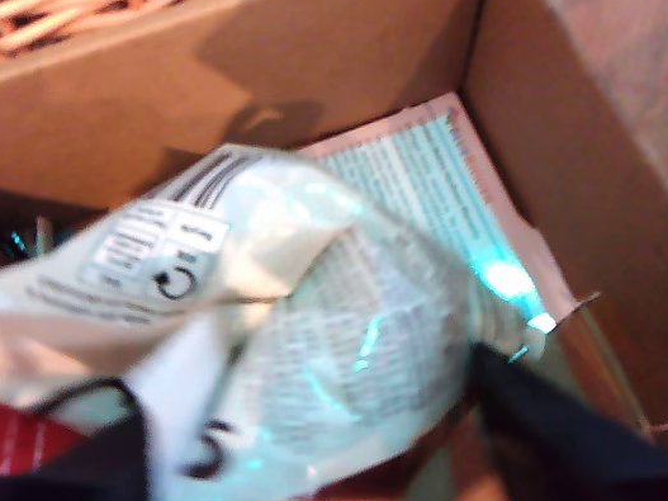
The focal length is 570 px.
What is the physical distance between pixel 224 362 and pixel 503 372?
5.5cm

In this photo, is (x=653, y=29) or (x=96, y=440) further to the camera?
(x=653, y=29)

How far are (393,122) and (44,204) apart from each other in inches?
4.24

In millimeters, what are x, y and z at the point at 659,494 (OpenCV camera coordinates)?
(40, 30, 71)

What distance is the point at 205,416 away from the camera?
90 millimetres

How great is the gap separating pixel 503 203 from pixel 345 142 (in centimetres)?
5.2

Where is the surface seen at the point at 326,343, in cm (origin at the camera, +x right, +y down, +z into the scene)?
(-0.1, 1.5, 9.5)

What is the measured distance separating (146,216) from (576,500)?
84 mm

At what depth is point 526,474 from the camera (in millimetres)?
107

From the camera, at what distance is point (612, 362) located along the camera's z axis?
0.154m

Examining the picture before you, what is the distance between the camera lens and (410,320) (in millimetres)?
102

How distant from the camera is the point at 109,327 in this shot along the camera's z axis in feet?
0.317

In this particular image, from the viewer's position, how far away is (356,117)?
0.178m

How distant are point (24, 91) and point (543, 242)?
0.139m

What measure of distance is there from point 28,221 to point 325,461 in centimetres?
12.9

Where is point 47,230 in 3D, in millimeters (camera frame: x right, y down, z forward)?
(-87, -6, 174)

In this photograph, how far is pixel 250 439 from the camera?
9.0 cm

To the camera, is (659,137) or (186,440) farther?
(659,137)

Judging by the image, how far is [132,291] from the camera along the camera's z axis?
9.8cm

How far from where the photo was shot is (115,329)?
0.317ft

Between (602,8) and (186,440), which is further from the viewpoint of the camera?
(602,8)
